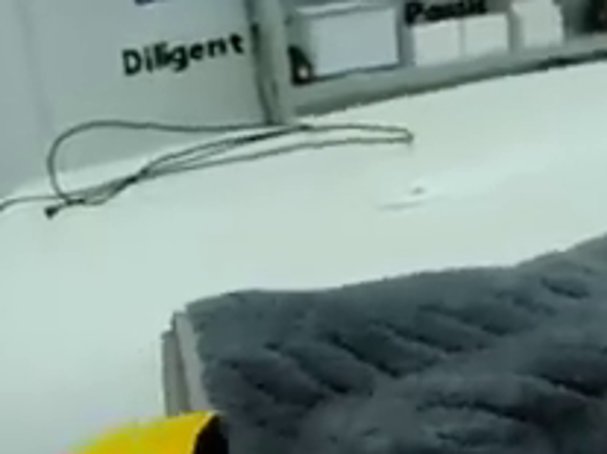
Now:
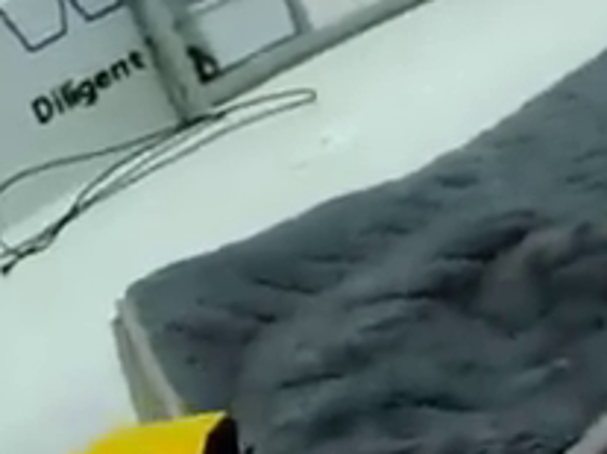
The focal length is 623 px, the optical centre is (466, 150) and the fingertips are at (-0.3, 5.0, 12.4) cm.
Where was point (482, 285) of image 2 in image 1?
[581, 421]
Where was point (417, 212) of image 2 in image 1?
[519, 312]
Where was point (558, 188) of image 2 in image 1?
out of view
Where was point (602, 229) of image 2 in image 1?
out of view
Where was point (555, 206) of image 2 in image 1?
out of view
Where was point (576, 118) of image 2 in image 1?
out of view
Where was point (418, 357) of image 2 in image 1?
out of view
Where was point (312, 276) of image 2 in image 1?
[395, 354]
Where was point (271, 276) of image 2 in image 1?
[350, 340]
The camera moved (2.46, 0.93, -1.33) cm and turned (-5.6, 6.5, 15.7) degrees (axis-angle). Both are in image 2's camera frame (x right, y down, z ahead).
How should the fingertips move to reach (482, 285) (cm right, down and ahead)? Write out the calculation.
Same point in image 1: (581, 421)
Lens distortion: too large to triangulate
Estimated depth ≈ 16.5 cm
Right of the camera = (x - centre x) · depth / focal length = (482 - 466) · 16.5 / 623 = 0.4 cm
Down from the camera = (y - centre y) · depth / focal length = (285 - 150) · 16.5 / 623 = 3.6 cm
From the fingertips = (right, down, depth) - fingertips = (0.4, 3.6, 16.5) - (-0.3, 5.0, 12.4) = (0.7, -1.4, 4.1) cm
Between the fingers? no
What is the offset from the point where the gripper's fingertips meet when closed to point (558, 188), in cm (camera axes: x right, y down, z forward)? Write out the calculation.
Same point in image 1: out of view, so can't triangulate
Estimated depth ≈ 20.5 cm
Right of the camera = (x - centre x) · depth / focal length = (558 - 466) · 20.5 / 623 = 3.0 cm
Down from the camera = (y - centre y) · depth / focal length = (188 - 150) · 20.5 / 623 = 1.3 cm
From the fingertips = (right, down, depth) - fingertips = (3.0, 1.3, 20.5) - (-0.3, 5.0, 12.4) = (3.3, -3.7, 8.1) cm
Between the fingers? no
